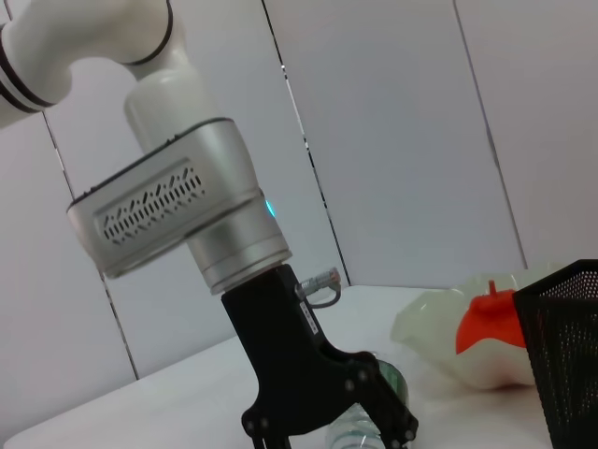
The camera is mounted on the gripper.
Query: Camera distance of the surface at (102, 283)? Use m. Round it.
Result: 0.86 meters
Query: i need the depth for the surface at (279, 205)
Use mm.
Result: 981 millimeters
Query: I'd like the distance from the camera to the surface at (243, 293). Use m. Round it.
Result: 0.34 meters
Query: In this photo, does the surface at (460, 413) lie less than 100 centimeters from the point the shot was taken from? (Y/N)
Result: Y
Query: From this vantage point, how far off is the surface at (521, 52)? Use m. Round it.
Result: 0.61 meters
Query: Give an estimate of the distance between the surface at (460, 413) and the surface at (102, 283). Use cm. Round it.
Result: 59 centimeters
